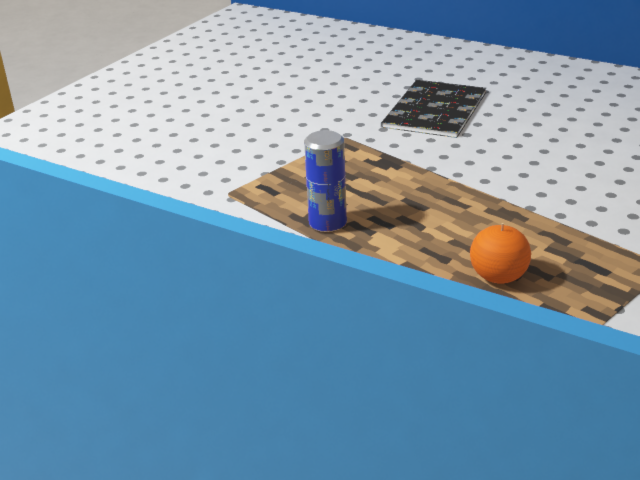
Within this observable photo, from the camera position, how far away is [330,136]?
3.964 ft

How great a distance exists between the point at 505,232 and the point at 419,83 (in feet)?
2.02

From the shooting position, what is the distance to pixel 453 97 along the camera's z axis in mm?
1604

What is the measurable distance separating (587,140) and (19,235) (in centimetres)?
91.3

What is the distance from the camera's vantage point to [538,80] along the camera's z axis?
1.67 meters

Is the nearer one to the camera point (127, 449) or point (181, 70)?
point (127, 449)

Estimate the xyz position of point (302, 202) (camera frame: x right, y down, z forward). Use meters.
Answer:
(-0.025, -0.055, 1.332)

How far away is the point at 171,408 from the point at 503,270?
428mm

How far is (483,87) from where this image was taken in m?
1.64

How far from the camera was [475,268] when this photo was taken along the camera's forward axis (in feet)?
3.71

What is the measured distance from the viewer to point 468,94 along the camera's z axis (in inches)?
63.45

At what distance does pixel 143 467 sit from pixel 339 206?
427 millimetres

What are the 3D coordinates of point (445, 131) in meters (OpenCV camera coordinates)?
(0.205, -0.177, 1.492)

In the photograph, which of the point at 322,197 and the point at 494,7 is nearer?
the point at 322,197

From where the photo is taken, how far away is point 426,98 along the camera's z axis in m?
1.60

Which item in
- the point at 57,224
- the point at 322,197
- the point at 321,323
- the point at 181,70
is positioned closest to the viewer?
the point at 321,323

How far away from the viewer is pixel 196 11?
14.961 feet
